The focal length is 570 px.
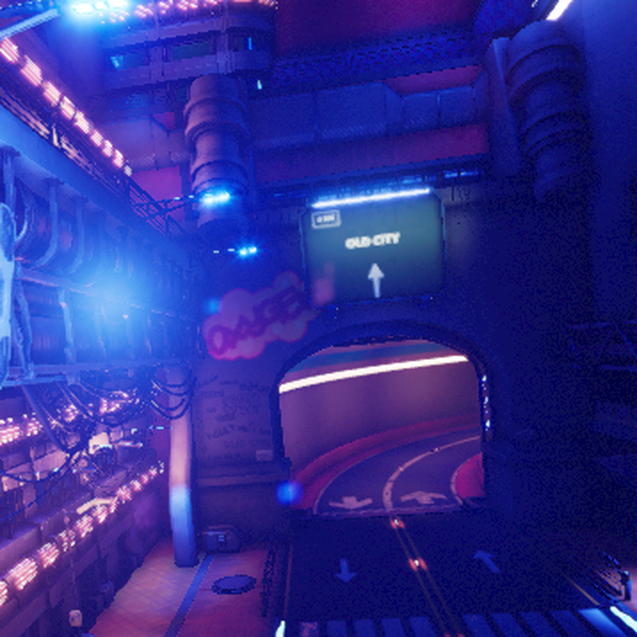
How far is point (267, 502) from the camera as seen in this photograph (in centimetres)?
3151

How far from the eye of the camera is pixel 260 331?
32527mm

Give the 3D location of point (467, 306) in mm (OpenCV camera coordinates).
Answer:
(7900, -413, 32856)

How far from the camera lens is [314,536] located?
3235cm

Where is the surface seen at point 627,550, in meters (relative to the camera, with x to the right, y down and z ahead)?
(14.12, 10.92, 27.36)

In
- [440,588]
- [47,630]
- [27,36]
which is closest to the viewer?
[47,630]

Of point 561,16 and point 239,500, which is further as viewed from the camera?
point 561,16

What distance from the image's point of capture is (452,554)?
28.5m

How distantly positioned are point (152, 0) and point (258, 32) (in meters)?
7.96

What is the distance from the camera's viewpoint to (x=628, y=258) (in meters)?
31.4

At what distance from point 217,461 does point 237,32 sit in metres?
31.3

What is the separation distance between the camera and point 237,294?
3261 cm

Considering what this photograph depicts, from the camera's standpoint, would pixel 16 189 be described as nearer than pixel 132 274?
Yes

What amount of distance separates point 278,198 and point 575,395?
20.2 metres

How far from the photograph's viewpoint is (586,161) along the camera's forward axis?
2962cm

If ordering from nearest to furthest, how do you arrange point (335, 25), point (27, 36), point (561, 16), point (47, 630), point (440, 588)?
point (47, 630), point (440, 588), point (27, 36), point (561, 16), point (335, 25)

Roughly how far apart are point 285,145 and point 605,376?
843 inches

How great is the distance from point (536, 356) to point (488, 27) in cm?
2169

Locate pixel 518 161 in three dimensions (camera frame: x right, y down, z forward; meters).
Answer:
(9.76, -7.65, 31.38)

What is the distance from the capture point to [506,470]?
106 ft

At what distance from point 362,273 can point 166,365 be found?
12924 mm

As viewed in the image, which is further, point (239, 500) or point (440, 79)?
point (440, 79)

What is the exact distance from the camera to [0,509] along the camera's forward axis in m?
17.1
